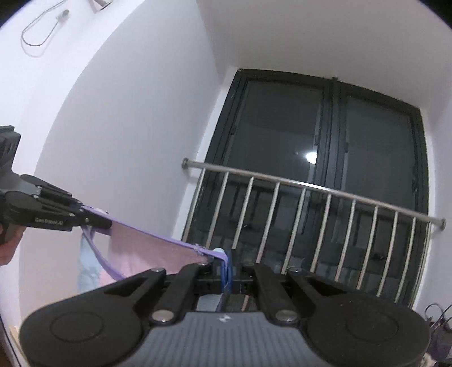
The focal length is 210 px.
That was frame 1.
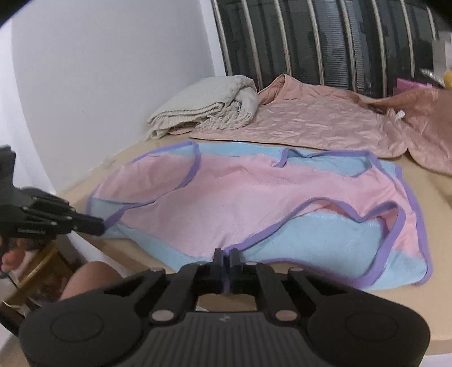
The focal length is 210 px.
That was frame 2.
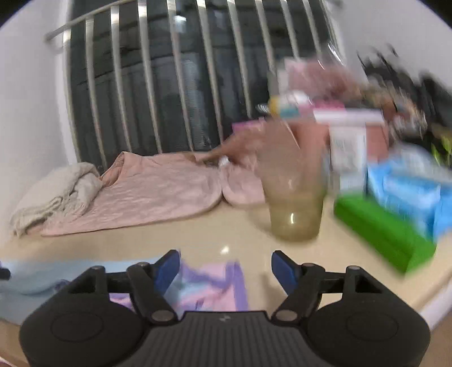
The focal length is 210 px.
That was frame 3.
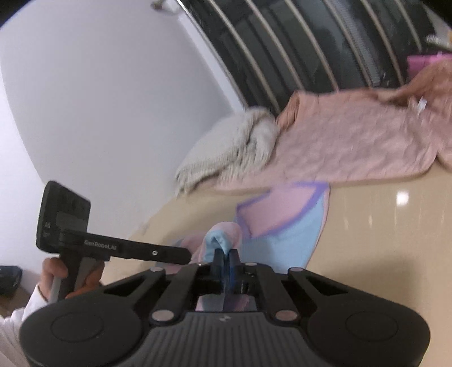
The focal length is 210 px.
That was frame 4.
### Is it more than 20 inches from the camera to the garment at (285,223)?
no

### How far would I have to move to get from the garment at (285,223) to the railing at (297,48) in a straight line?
roughly 29 inches

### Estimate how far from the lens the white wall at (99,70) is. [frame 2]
roughly 17 inches

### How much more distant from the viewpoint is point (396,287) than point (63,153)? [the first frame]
roughly 10 inches

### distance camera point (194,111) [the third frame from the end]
roughly 20 inches

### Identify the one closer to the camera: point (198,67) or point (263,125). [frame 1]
point (198,67)

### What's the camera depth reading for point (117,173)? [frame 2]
roughly 16 inches

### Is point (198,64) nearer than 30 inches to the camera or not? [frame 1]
no

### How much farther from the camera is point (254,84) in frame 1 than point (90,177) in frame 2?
35 inches

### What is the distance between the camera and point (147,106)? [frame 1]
roughly 31 inches

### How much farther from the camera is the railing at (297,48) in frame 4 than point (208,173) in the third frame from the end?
11 inches

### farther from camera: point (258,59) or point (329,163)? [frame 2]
point (258,59)

